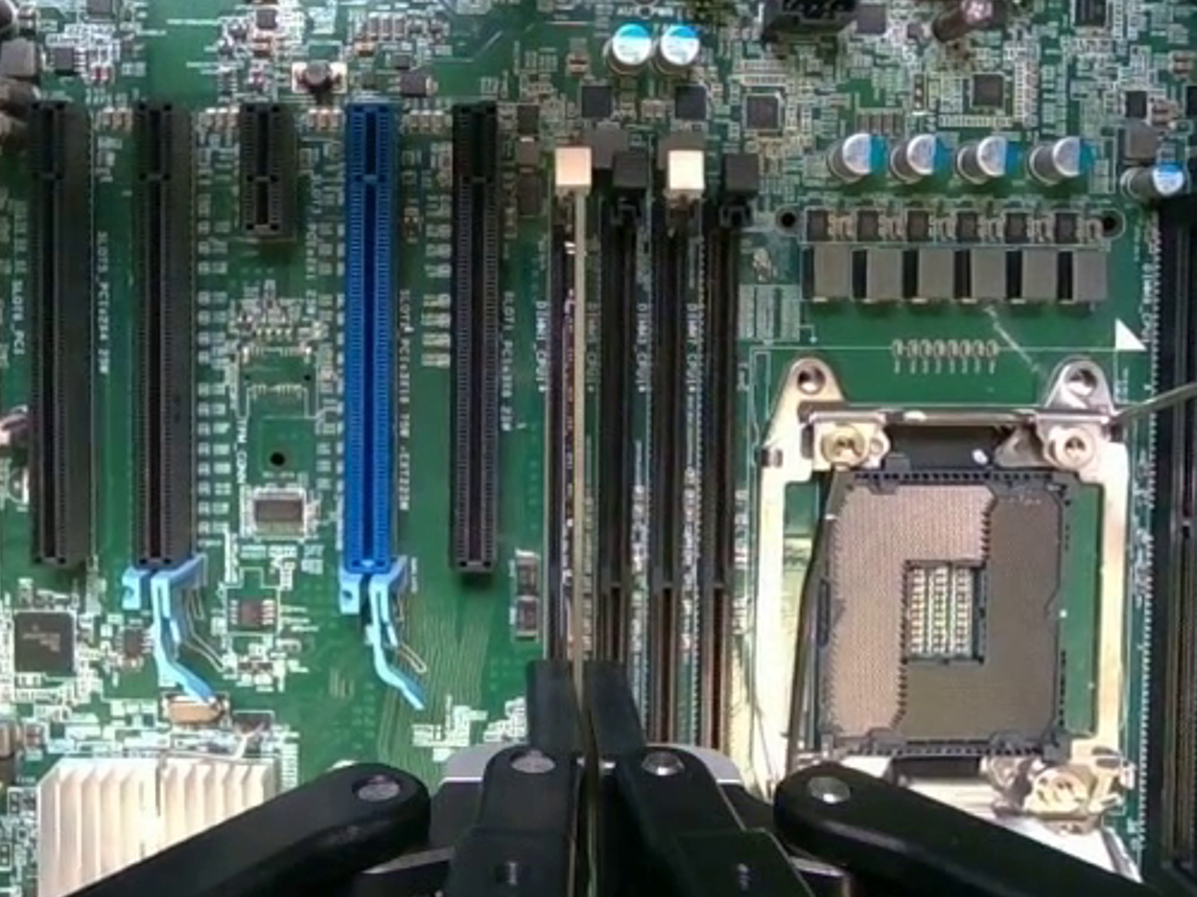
Operator: In this image, is the CPU socket located at (937, 589) narrower than 2.8 centimeters?
[A] No [B] Yes
Robot: A
Operator: How far is the CPU socket located at (937, 589) from the ram located at (573, 422)?
[A] 5 centimeters [B] 3 centimeters [C] 8 centimeters [D] 15 centimeters
Robot: C
